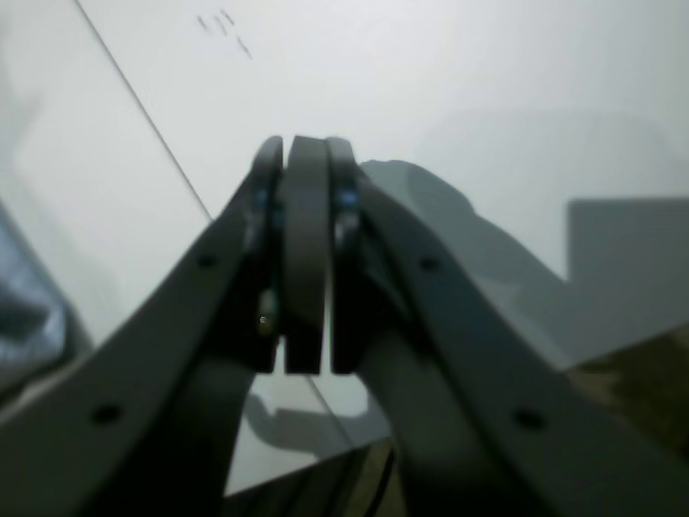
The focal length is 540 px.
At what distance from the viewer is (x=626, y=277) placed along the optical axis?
12.8 cm

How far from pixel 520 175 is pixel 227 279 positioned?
0.262ft

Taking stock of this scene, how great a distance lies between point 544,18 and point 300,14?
0.06m

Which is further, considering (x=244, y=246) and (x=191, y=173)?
(x=191, y=173)

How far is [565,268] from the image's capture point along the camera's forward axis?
5.16 inches

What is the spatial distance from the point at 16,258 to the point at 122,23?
0.275ft

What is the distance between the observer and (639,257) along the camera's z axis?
127 millimetres

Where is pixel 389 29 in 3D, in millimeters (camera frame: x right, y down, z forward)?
(10, -54, 125)

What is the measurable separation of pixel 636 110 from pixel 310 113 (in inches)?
2.90

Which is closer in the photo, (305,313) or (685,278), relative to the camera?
(305,313)

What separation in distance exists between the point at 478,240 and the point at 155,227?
90mm

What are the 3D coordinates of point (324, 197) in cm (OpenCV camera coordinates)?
(-0.3, -1.0, 8.8)

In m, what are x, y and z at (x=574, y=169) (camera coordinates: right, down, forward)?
(0.052, -0.021, 0.124)

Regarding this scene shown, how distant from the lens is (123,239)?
15.8 cm

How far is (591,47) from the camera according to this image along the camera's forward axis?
117 mm

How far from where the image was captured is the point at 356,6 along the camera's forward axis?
0.12m

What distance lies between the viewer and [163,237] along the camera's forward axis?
154mm

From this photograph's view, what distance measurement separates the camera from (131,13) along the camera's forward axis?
137 millimetres

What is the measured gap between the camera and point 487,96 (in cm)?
12.4

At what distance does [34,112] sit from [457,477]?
6.05 inches

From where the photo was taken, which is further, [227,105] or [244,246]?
[227,105]
